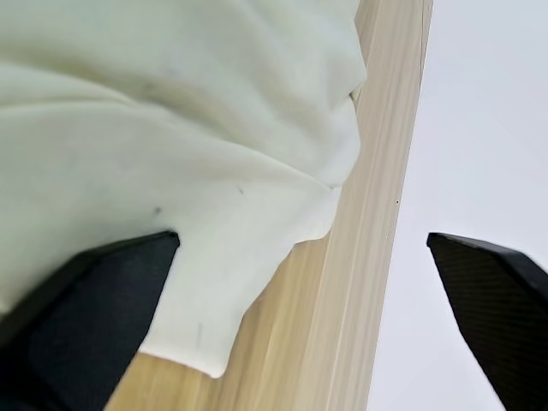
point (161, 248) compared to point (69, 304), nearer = point (69, 304)
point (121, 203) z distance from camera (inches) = 3
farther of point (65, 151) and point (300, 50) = point (300, 50)
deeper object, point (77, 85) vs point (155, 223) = point (155, 223)
